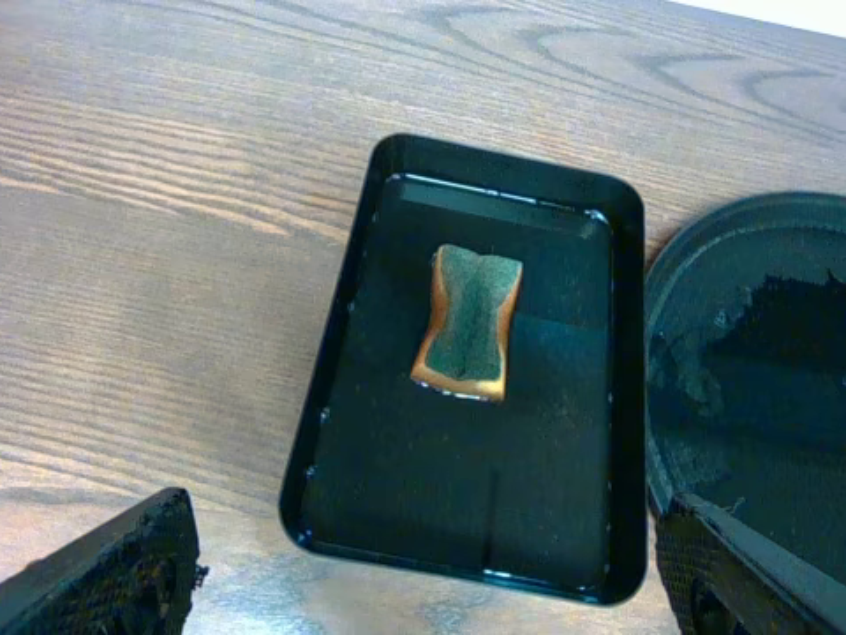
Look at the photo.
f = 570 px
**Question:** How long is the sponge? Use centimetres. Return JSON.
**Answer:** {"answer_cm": 8.9}

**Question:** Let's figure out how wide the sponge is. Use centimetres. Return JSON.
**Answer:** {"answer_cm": 4.6}

